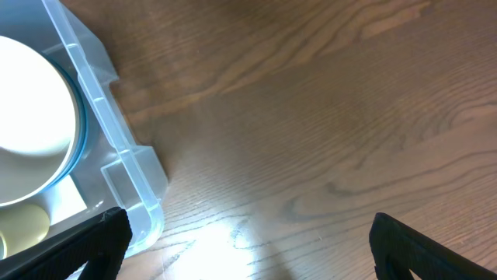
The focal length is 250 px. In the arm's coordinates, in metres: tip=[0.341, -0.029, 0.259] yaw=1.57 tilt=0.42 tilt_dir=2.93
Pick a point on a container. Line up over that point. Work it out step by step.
Container: pixel (118, 176)
Spot straight below the gripper: (229, 160)
Gap right in the image ~ -0.152 m
Gap up in the image ~ -0.019 m
Image right, in the arm's axes = (cos(yaw), sin(yaw)) = (cos(1.57), sin(1.57)) = (0.001, 1.000)
Image up, in the arm's axes = (-sin(yaw), cos(yaw)) = (-1.000, 0.001)
Move = gap right * image right + gap up * image up = -0.152 * (0.001, 1.000) + (-0.019) * (-1.000, 0.001) = (0.019, -0.152) m
Goal = tip + move = (0.341, -0.029) + (0.019, -0.152) = (0.360, -0.181) m
Distance to move = sqrt(0.019**2 + (-0.152)**2) = 0.153 m
Lined up before moving (within 0.02 m)? 0.153 >= 0.02, so no
